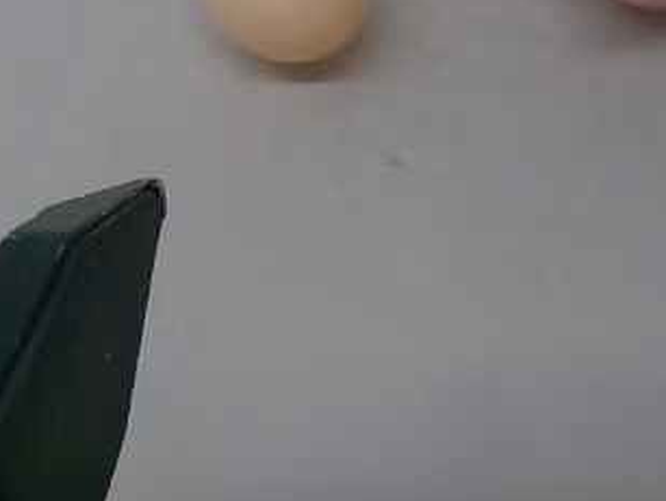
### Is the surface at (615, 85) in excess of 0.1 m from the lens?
Yes.

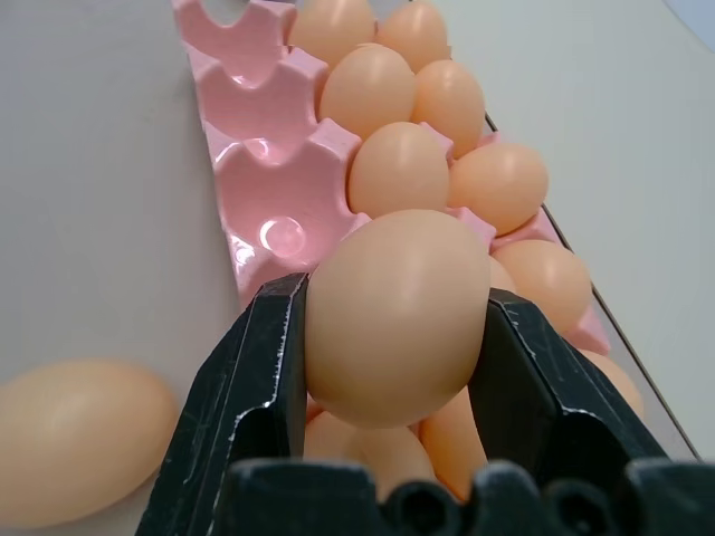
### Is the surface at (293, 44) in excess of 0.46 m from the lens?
No.

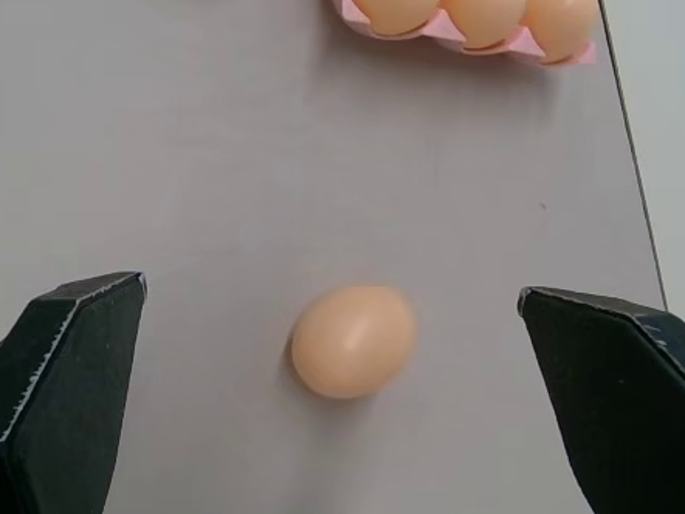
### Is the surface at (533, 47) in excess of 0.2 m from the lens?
Yes.

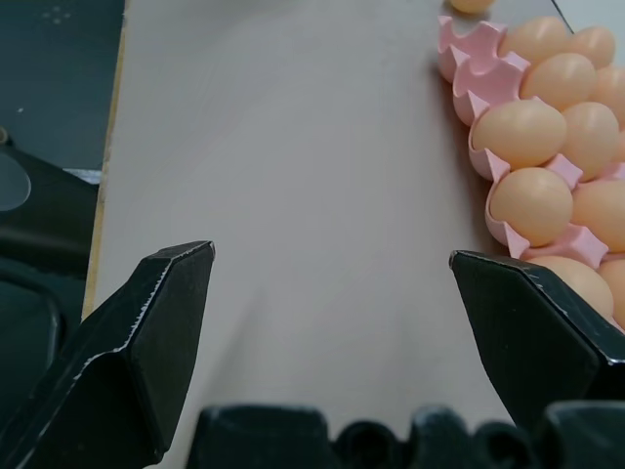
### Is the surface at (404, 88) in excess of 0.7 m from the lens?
No.

